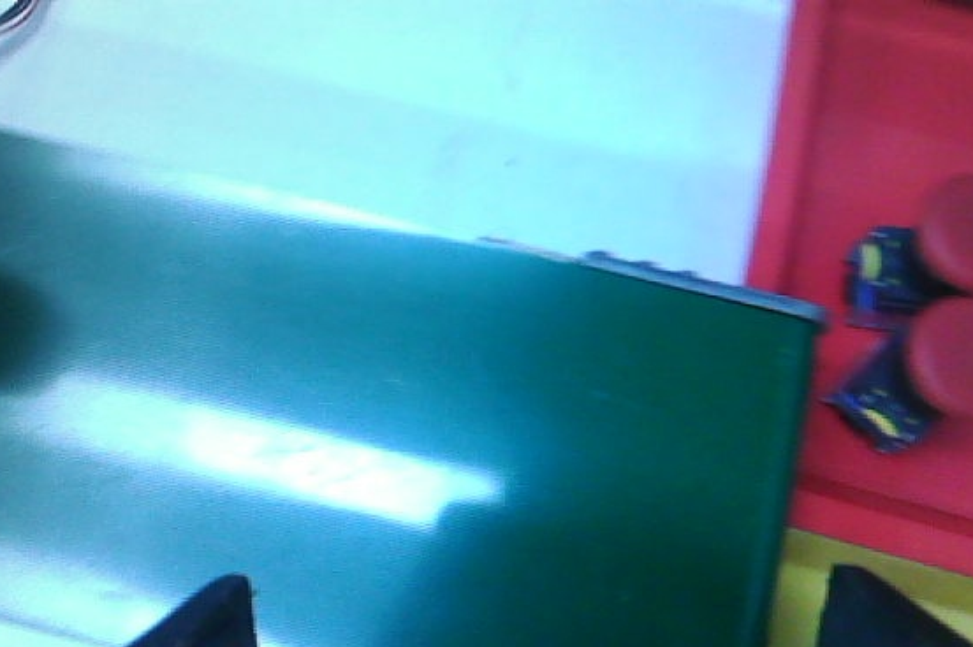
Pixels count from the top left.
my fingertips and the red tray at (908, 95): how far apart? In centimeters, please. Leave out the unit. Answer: 32.9
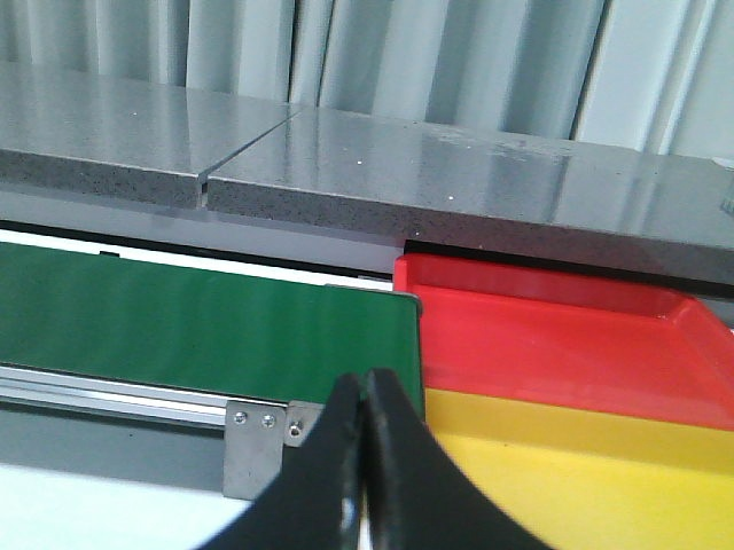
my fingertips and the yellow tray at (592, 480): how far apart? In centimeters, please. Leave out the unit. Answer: 32.1
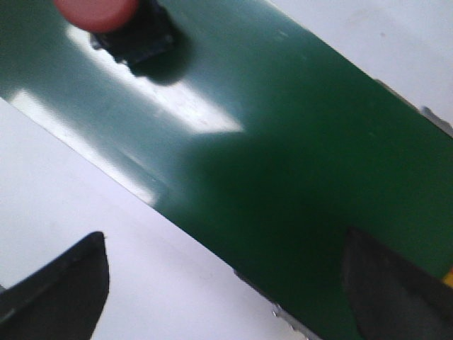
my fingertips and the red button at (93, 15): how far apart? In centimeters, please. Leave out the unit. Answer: 11.8
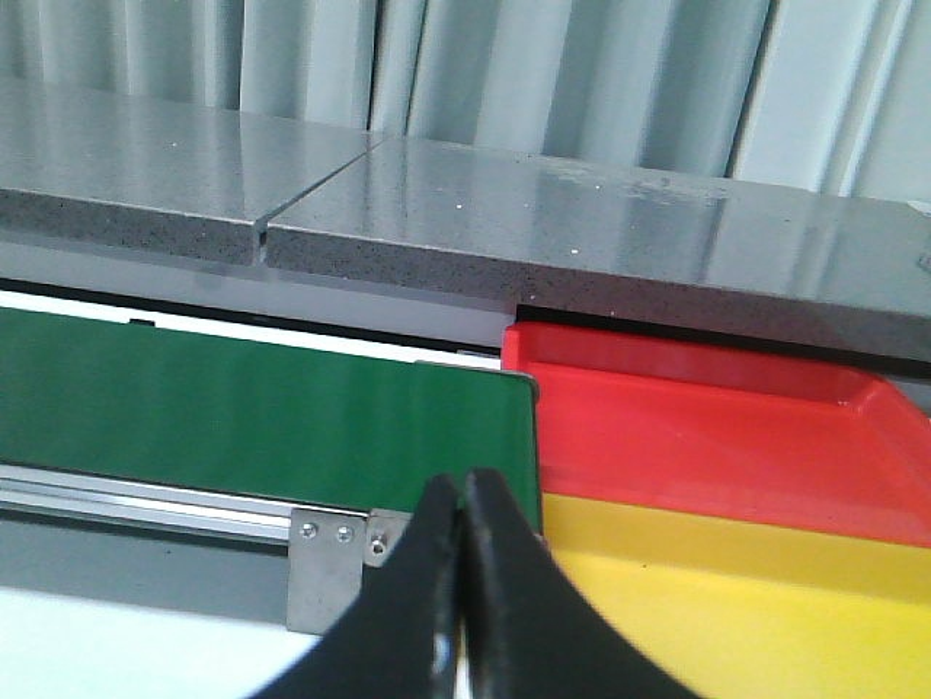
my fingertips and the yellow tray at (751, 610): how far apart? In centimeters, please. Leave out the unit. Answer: 32.0
